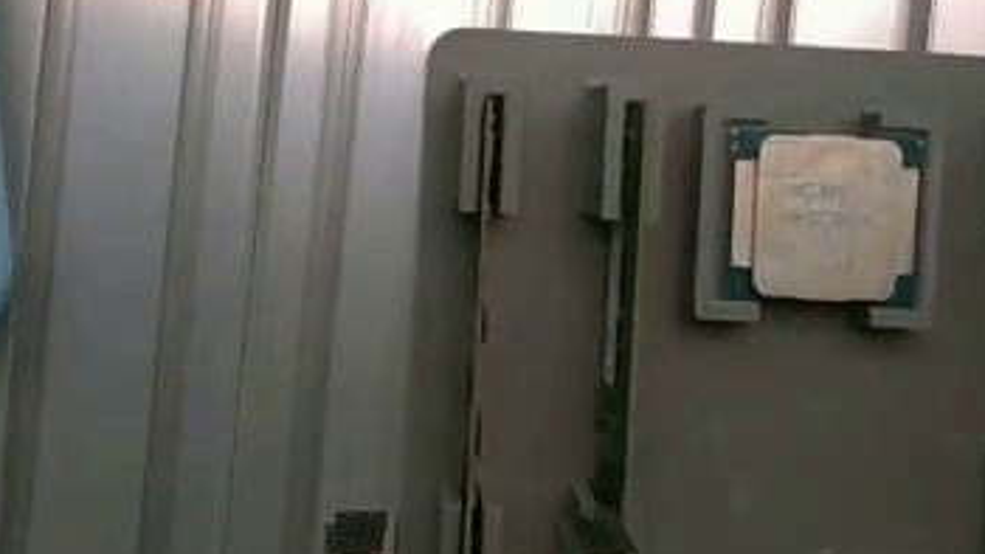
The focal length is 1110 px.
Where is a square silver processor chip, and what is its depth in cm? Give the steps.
Position in the image: (823, 203)
Endpoints: (735, 219), (916, 219)
Size in the image = 916 − 735 = 181 px
True size ≈ 4.8 cm
Distance from the camera = focal length × true size ÷ size in the image = 1110 × 4.8 ÷ 181 = 29.4 cm
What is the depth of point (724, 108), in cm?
30.0
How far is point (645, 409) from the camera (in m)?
0.303
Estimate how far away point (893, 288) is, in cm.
29.1
